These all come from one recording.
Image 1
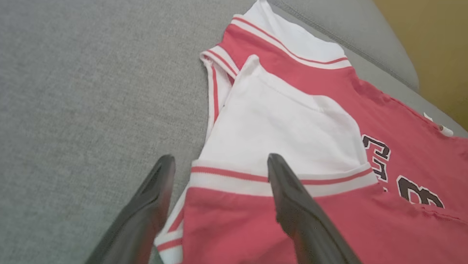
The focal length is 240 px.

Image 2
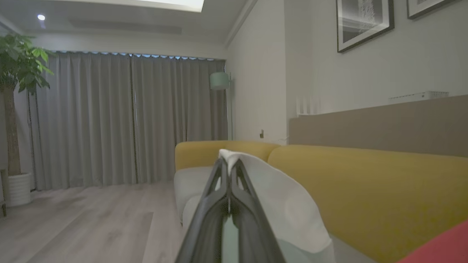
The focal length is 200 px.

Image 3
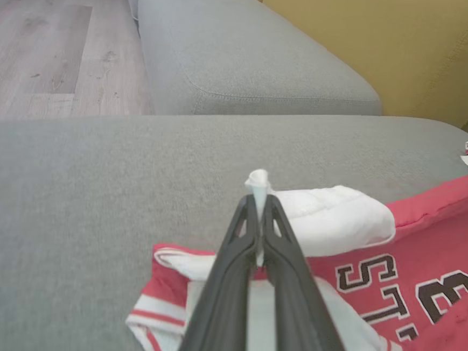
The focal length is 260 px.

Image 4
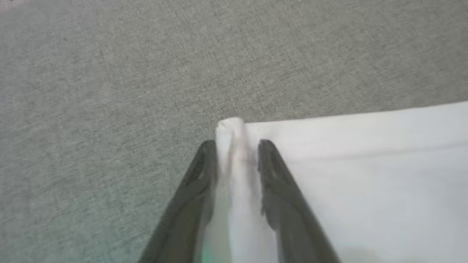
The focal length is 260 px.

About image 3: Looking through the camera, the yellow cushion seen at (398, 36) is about 679 millimeters away.
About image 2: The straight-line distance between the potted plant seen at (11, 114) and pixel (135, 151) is 1534 millimeters.
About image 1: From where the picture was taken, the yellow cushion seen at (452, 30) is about 741 millimeters away.
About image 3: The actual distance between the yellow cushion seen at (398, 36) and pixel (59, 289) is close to 885 millimeters.
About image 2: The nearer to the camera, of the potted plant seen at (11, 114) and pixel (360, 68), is pixel (360, 68).
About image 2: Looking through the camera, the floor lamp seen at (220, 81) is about 3108 millimeters away.
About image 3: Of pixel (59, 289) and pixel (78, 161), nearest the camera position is pixel (59, 289).
